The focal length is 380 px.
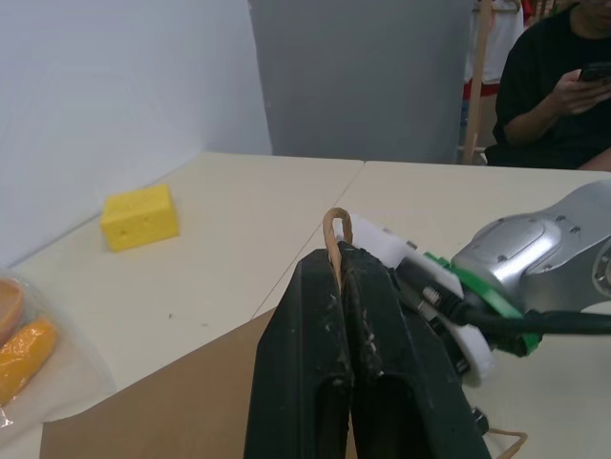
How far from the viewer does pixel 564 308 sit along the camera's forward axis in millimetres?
196

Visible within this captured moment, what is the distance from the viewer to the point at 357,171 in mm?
713

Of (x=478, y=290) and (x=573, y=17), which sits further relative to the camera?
(x=573, y=17)

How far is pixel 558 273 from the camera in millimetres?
190

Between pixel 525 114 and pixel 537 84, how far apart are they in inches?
3.04

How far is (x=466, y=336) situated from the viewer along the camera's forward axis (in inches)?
6.82

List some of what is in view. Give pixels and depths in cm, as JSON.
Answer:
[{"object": "seated person", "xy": [563, 86], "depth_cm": 85.3}]

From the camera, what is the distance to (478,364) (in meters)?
0.173

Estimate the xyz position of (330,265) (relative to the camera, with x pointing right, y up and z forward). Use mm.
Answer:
(6, -7, 80)

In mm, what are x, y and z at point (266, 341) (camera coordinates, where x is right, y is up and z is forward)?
(-6, -19, 65)

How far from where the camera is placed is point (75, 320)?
42.3 cm

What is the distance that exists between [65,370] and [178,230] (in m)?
0.258

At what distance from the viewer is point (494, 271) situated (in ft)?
0.640

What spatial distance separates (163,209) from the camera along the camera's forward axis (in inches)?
22.12

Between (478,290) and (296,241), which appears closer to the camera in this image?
(478,290)

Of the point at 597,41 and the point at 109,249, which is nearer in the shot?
the point at 109,249

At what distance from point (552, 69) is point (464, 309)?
40.34 inches
